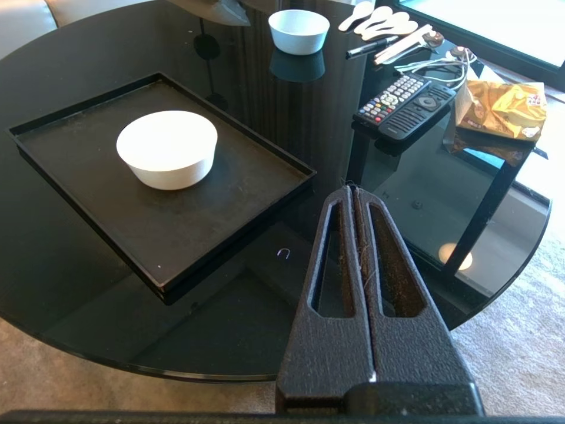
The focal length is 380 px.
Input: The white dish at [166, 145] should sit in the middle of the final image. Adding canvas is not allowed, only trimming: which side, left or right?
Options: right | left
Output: right
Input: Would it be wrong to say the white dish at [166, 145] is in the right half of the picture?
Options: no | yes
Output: yes
